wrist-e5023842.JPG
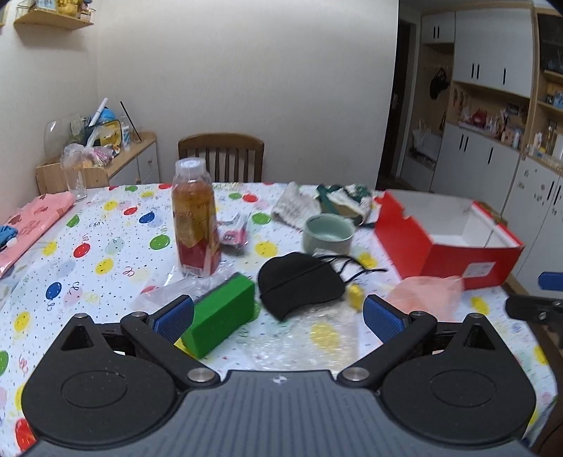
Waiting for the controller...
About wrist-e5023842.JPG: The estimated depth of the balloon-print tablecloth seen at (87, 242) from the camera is 0.465 metres.
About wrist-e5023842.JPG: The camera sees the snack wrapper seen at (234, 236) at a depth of 0.458 metres.
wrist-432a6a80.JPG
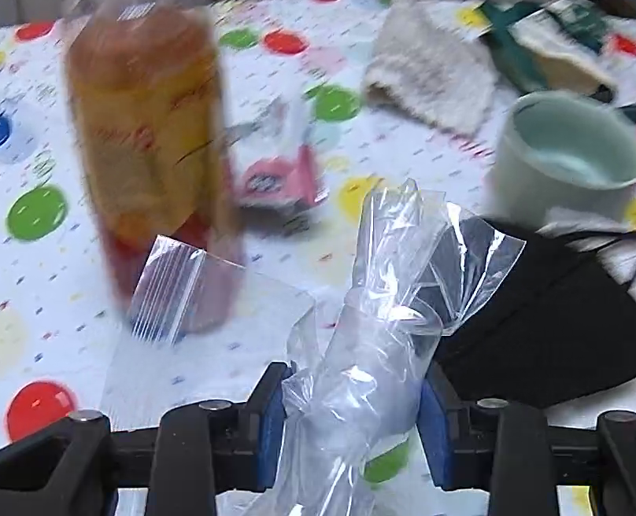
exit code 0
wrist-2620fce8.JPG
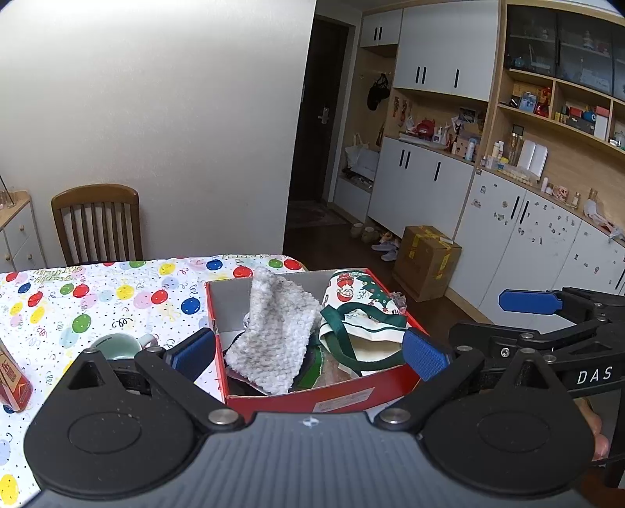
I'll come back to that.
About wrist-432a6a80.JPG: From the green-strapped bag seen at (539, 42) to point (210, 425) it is 0.453 metres.
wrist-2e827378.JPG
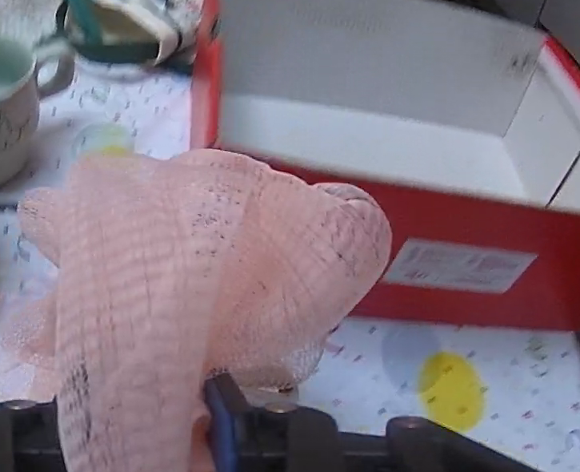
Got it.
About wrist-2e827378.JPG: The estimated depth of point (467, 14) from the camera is 0.422 metres.
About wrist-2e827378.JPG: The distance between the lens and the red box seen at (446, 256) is 0.293 metres.
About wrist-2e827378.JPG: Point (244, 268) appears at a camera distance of 0.136 metres.
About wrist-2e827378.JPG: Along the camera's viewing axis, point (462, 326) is 0.351 metres out.
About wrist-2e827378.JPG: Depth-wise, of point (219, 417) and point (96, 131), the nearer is point (219, 417).
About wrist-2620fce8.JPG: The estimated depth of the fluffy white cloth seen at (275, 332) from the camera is 0.343 metres.
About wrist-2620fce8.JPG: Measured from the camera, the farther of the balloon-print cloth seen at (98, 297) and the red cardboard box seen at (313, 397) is the balloon-print cloth.
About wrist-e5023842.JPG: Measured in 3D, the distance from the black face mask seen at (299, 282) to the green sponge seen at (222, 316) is 0.131 metres.
